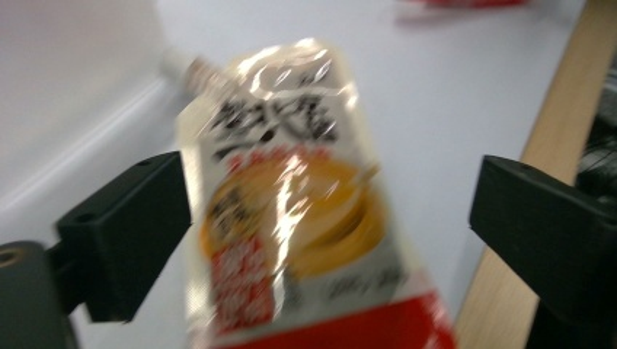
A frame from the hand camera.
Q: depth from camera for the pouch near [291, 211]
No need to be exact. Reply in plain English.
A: The distance from the camera to the pouch near [291, 211] is 12 cm.
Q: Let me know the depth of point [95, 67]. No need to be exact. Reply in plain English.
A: From the look of it, point [95, 67] is 14 cm from the camera.
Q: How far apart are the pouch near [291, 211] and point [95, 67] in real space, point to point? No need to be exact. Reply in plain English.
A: From the pouch near [291, 211] to point [95, 67] it is 11 cm.
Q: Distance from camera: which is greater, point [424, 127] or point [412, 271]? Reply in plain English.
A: Of point [424, 127] and point [412, 271], the one with the larger depth is point [424, 127].
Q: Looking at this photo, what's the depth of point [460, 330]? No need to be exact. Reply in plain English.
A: Seen from the camera, point [460, 330] lies at a depth of 12 cm.
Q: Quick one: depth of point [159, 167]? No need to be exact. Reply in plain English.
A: The camera is separated from point [159, 167] by 8 cm.
